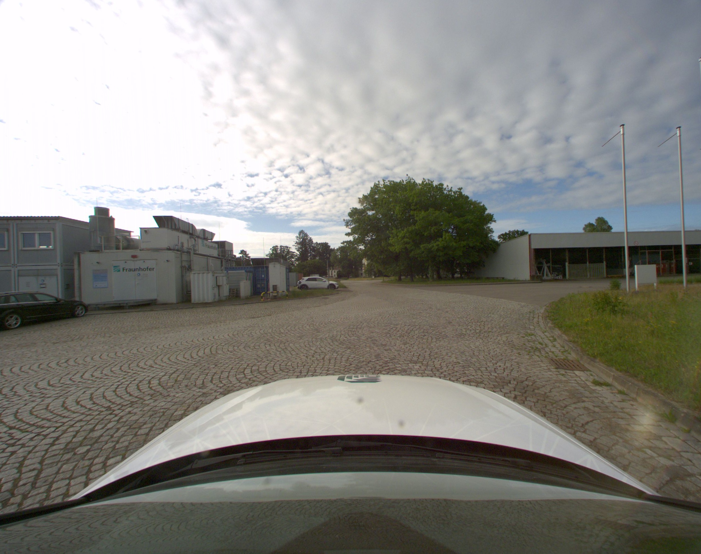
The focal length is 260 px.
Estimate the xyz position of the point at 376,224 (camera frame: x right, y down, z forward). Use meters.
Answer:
(3.13, -7.57, 39.73)

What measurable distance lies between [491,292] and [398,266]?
921 inches

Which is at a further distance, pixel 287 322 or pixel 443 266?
pixel 443 266

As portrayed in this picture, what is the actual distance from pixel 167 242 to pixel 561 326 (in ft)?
69.0

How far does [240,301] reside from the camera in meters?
18.4

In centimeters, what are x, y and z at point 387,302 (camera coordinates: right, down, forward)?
(178, 146, 1426)

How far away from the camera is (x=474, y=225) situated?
112 feet

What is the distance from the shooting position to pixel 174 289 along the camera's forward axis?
17.3 metres

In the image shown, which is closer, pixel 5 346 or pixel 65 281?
pixel 5 346

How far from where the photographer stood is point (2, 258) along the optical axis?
52.8 ft

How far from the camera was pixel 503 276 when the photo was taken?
3605 cm

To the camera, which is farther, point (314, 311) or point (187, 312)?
point (187, 312)

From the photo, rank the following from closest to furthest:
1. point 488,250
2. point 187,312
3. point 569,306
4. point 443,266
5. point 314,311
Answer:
point 569,306, point 314,311, point 187,312, point 488,250, point 443,266

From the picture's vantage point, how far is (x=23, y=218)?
16047mm

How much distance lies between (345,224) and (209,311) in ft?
117

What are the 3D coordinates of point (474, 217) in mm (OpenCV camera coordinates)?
(14859, -7104, 32727)

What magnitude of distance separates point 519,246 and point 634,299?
25530 mm

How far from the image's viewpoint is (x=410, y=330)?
7307 mm

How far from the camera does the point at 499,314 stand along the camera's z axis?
9440 millimetres

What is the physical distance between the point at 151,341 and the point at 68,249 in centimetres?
1701

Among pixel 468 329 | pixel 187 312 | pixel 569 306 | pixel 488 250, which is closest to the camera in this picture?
pixel 468 329

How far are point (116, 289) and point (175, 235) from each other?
4865 millimetres

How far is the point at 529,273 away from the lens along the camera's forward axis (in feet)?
104
